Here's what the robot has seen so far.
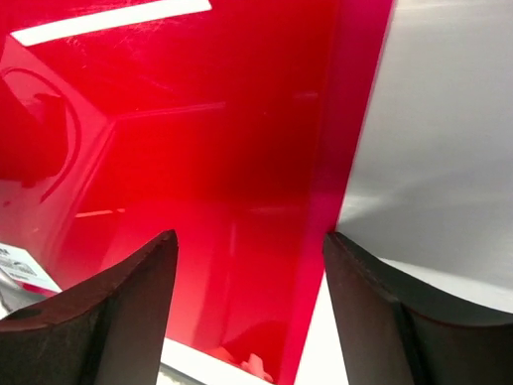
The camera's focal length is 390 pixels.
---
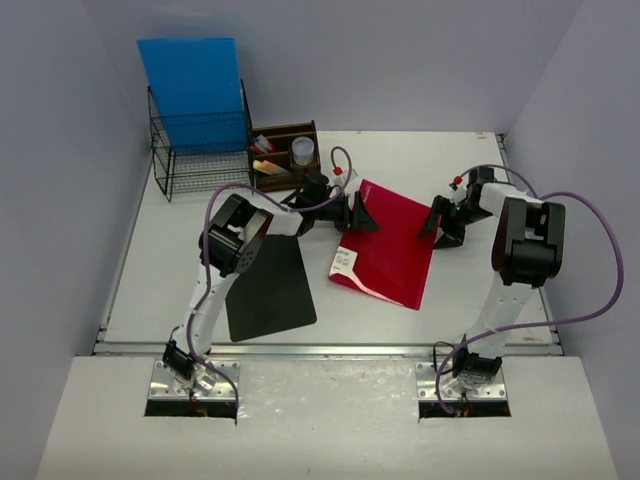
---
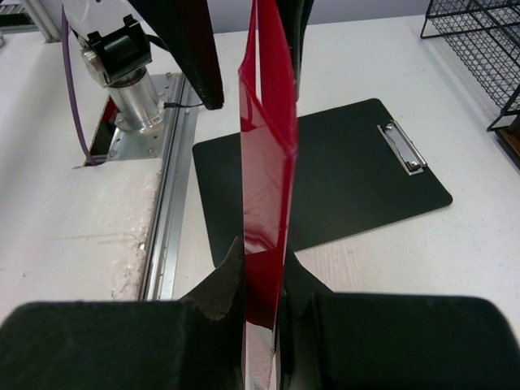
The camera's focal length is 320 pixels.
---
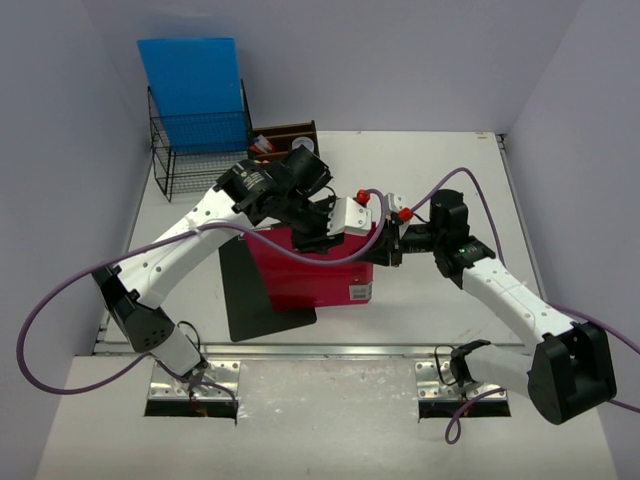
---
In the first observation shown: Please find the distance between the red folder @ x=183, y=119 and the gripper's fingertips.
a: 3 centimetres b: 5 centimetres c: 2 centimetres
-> b
